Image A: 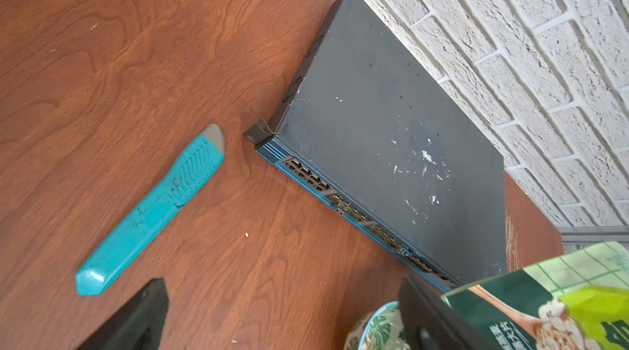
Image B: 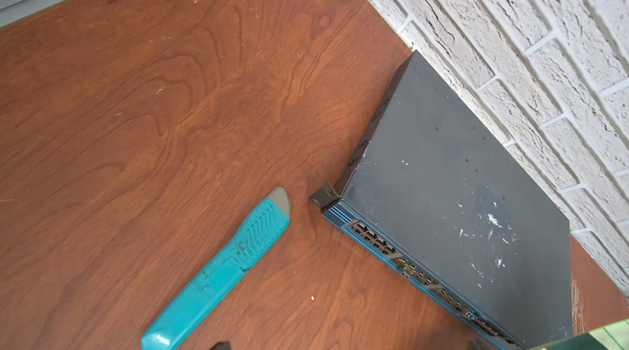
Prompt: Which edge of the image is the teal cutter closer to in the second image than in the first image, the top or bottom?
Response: bottom

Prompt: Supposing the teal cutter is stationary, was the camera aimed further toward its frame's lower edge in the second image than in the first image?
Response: no

